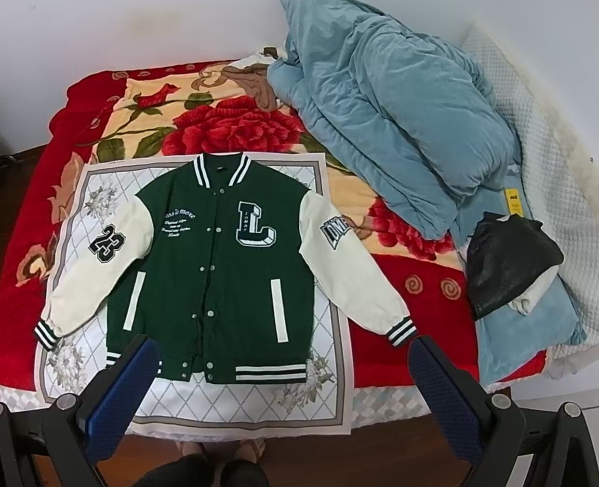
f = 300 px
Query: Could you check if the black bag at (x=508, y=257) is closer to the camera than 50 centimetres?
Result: no
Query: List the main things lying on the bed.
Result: Varsity jacket, floral blanket, bunched-up bedding, patterned mat, dark crumpled item
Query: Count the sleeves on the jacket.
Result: Two sleeves
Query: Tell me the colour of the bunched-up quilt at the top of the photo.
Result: The bunched-up quilt is light blue.
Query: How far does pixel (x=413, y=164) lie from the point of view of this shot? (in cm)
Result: 78.4 centimetres
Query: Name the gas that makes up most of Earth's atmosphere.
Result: Nitrogen
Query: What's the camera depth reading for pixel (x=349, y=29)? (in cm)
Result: 81.2 centimetres
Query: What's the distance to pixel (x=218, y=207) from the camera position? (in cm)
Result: 84.1 centimetres
